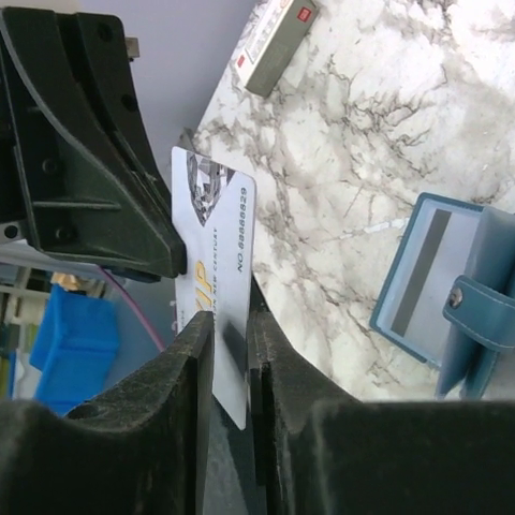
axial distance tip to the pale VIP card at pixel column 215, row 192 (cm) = 2.5
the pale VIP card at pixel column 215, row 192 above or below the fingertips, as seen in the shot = above
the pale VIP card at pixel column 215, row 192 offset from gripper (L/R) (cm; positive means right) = -0.5
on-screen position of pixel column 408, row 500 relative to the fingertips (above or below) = below
